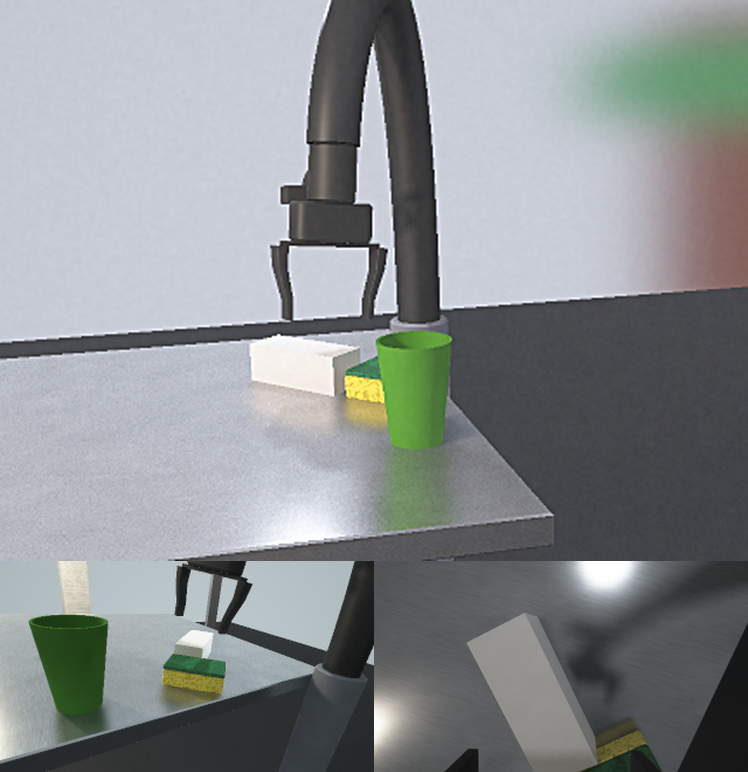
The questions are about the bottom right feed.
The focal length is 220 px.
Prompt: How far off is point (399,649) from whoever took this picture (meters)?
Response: 0.238 m

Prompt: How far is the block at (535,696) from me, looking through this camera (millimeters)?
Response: 180 mm

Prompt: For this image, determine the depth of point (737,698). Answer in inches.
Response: 43.3 in

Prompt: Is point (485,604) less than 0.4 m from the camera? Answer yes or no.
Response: yes

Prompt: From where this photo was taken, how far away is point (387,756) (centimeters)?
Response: 26.2 cm

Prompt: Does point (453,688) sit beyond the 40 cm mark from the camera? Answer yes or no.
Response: no

